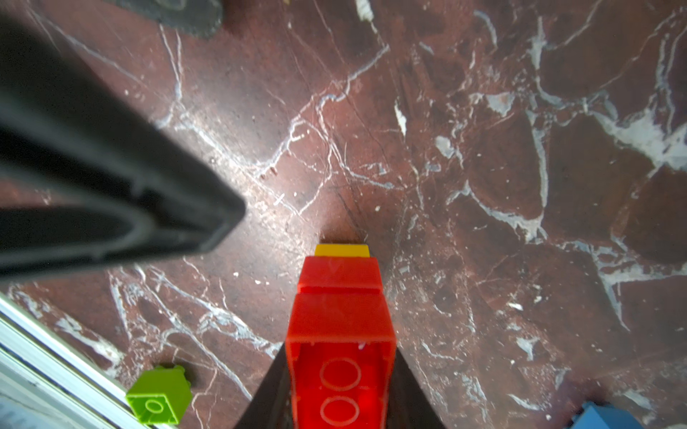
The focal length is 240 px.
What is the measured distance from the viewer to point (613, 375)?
185 millimetres

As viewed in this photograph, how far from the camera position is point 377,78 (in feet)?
0.394

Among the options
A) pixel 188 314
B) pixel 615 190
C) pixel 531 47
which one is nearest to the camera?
pixel 531 47

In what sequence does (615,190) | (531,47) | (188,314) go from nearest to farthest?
1. (531,47)
2. (615,190)
3. (188,314)

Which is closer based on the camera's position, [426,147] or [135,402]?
[426,147]

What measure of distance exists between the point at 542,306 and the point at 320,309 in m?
0.173

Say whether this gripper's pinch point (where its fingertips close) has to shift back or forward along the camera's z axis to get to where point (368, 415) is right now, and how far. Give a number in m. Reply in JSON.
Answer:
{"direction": "back", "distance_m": 0.019}

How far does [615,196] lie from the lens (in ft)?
0.448

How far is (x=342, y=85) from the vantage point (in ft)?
0.399

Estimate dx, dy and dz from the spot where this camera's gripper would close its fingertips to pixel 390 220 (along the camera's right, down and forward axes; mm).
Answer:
(31, -45, 51)

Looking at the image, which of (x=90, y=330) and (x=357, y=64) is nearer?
(x=357, y=64)

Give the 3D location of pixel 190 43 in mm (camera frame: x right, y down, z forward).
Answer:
(-72, -76, 117)

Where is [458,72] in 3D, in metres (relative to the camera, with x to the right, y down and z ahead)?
(0.059, -0.063, 0.118)

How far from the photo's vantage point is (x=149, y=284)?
0.556 feet

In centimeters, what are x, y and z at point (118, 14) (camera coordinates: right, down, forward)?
(-10.4, -8.7, 11.4)

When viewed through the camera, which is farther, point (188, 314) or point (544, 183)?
point (188, 314)

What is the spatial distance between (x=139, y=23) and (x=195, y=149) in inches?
2.27

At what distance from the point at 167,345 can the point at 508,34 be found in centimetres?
28.7

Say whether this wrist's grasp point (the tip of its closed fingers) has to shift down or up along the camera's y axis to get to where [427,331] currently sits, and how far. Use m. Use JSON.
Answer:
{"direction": "down", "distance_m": 0.032}

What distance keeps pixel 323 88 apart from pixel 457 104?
68mm

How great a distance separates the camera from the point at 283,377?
7.3 centimetres

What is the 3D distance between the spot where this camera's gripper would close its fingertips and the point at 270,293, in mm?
88

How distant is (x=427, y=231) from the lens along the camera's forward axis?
0.486ft

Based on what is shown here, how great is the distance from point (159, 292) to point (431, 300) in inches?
7.55

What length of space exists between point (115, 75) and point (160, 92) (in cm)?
2.3

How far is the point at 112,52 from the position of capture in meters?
0.120

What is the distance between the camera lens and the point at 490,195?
139 mm
